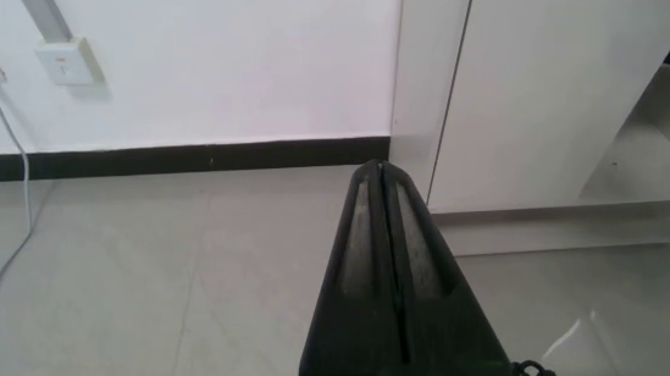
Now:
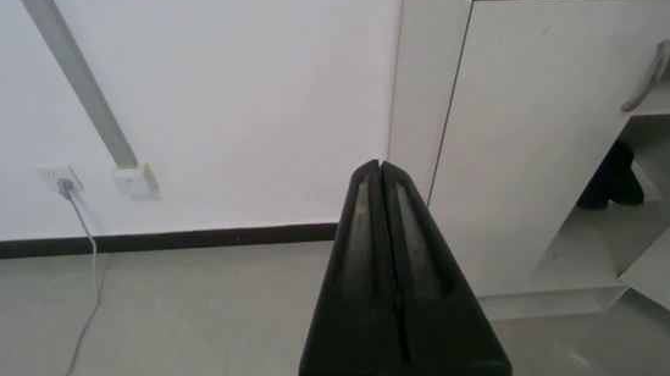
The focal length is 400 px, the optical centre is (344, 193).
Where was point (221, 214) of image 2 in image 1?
[188, 123]
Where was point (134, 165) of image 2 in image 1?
[67, 38]
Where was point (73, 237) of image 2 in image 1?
[2, 154]
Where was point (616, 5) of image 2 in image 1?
out of view
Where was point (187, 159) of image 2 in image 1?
[137, 32]
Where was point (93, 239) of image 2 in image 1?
[26, 157]
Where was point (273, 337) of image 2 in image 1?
[252, 272]
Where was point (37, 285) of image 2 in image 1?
out of view
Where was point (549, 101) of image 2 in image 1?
out of view
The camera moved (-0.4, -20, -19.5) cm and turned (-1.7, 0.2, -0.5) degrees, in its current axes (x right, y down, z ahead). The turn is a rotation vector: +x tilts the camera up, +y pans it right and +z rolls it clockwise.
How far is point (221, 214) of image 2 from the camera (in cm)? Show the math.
In image 1: (188, 123)
Lens distortion: small
With the camera's turn undone = (188, 123) rotated by (1.7, -0.2, 0.5) degrees = (186, 109)
Disparity in y = 109 - 214 = -105 px
Pixels from centre = 109 - 193 = -84 px
Depth = (focal length * move down - pixels from centre * move ahead) / disparity = (400 * (-20) - (-84) * (-19.5)) / (-105) = (-8000 - 1638) / (-105) = -9638 / (-105) = 91.8 cm
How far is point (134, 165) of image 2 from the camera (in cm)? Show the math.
In image 1: (67, 38)
Lens distortion: small
With the camera's turn undone = (67, 38) rotated by (1.7, -0.2, 0.5) degrees = (63, 21)
Disparity in y = 21 - 165 = -144 px
Pixels from centre = 21 - 193 = -172 px
Depth = (focal length * move down - pixels from centre * move ahead) / disparity = (400 * (-20) - (-172) * (-19.5)) / (-144) = (-8000 - 3354) / (-144) = -11354 / (-144) = 78.8 cm
